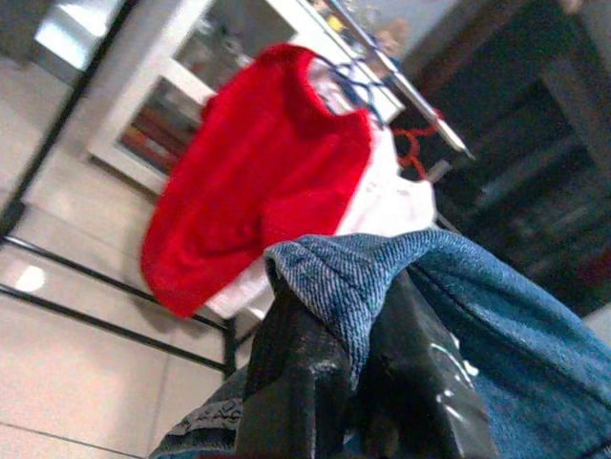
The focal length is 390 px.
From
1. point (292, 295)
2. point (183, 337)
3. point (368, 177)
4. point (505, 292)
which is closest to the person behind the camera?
point (292, 295)

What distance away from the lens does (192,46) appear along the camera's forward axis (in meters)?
1.077

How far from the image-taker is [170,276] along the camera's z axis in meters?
0.873

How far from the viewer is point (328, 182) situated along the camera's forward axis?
70.8cm

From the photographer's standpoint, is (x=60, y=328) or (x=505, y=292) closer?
(x=505, y=292)

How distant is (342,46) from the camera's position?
1.017m

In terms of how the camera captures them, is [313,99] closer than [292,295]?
No

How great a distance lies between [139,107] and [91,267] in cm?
48.1

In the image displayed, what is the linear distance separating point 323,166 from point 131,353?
24.59 inches

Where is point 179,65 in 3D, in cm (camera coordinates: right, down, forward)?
(-35.4, -45.7, 107.8)

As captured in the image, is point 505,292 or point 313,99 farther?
point 313,99

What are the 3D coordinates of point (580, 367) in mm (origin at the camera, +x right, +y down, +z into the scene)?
(72, 36, 100)

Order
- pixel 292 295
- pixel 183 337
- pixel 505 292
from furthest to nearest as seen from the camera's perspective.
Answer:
pixel 183 337
pixel 505 292
pixel 292 295

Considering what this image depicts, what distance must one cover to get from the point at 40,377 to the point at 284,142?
2.148 ft

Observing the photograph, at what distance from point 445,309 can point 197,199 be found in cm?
78.3

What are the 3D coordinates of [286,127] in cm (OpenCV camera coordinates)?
(-3.8, -19.6, 74.8)

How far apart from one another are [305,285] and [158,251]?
875 millimetres

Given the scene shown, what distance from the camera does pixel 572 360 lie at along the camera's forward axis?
9.9 centimetres

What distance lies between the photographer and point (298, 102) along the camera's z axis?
0.731 meters

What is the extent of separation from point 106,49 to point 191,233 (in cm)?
38.0

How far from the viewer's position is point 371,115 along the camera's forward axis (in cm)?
72.7

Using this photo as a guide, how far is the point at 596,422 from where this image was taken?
0.105m

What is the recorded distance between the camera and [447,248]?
9.0 cm
